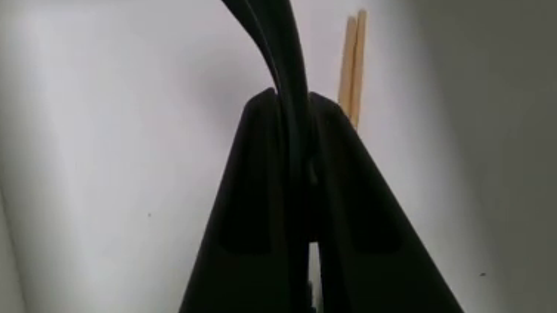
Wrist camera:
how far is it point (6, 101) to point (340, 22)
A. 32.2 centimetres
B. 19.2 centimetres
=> B
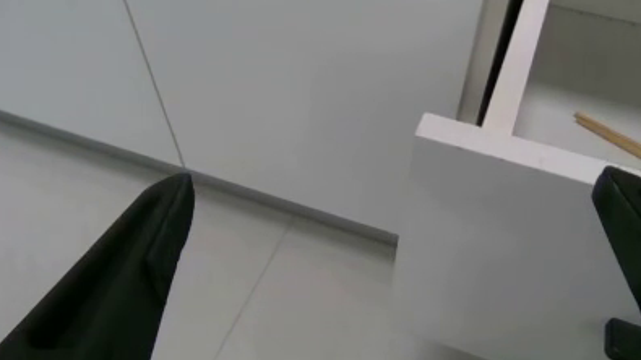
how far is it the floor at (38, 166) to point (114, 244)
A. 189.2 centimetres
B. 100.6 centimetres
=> B
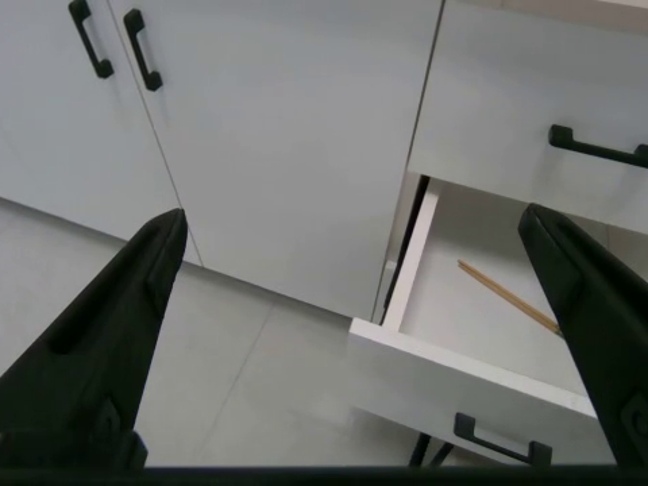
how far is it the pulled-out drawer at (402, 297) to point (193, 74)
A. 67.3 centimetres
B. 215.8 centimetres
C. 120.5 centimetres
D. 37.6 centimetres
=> D
